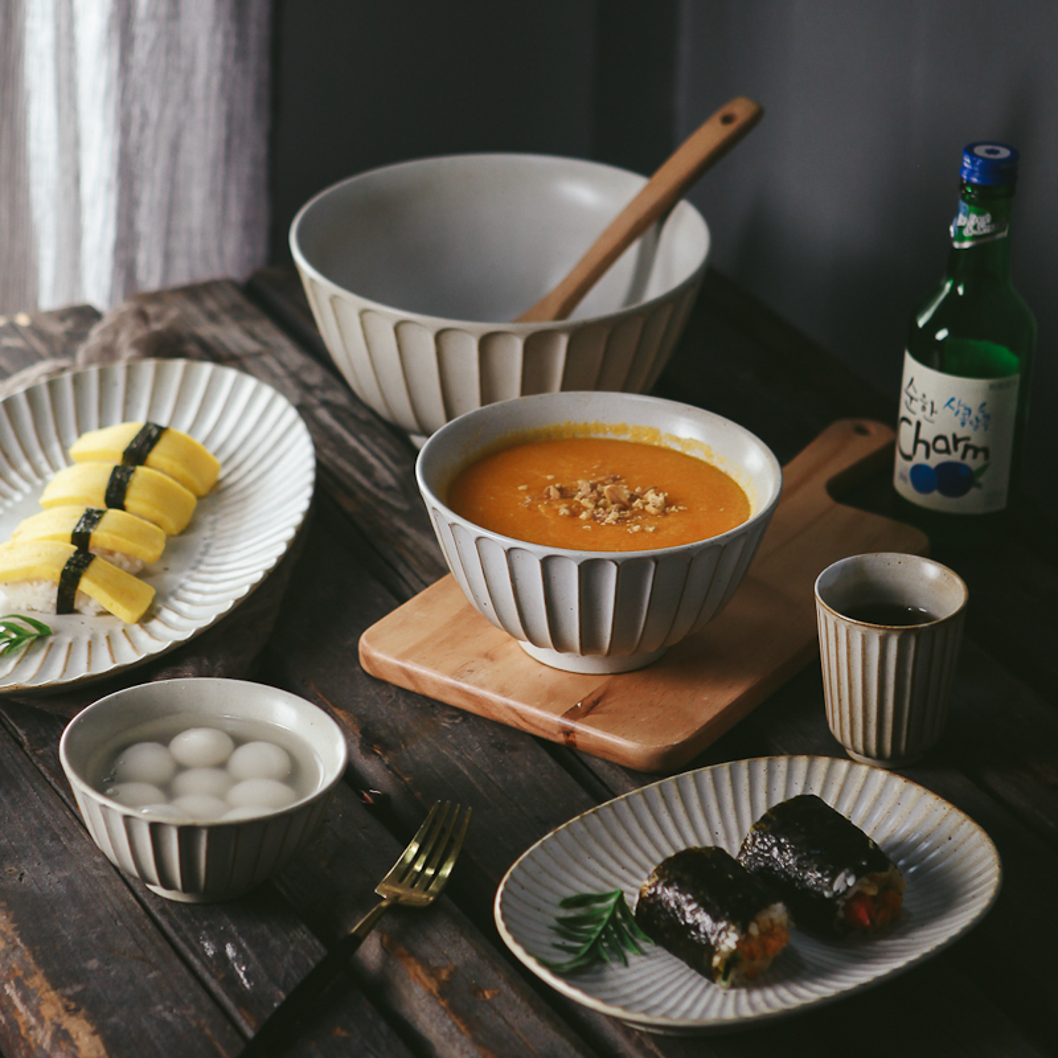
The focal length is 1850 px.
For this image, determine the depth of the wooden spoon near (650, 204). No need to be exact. 104 cm or so.
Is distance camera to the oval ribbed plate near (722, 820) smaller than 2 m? Yep
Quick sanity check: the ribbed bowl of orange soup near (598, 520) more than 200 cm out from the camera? Nope
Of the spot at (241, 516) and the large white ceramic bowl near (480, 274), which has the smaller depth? The spot at (241, 516) is closer.
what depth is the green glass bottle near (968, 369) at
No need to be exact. I'd estimate 93 cm.
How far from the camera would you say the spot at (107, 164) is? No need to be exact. It's about 133 cm away.
